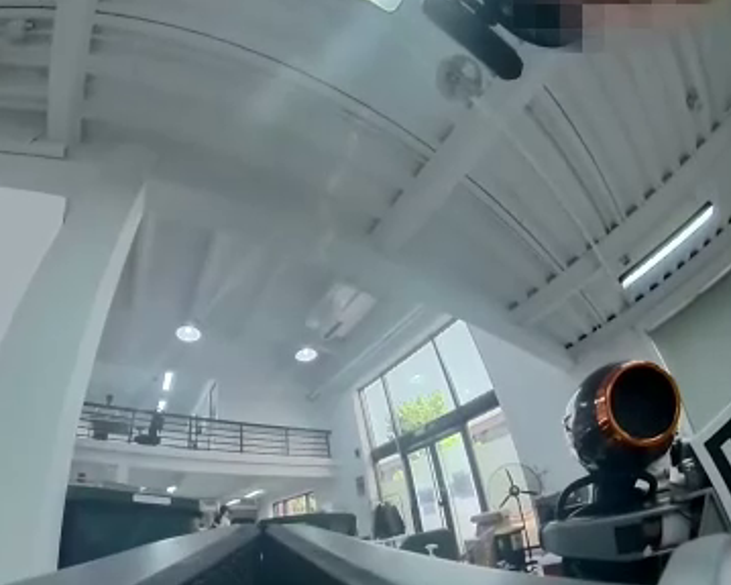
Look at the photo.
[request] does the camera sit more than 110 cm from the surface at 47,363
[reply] no
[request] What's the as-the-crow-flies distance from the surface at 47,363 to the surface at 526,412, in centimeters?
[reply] approx. 555.5 cm
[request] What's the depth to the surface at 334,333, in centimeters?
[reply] approx. 690.1 cm
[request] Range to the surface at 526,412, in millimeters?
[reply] approx. 4601 mm
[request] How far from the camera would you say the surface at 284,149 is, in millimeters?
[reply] approx. 1605 mm
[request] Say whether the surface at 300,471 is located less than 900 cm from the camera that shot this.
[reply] yes
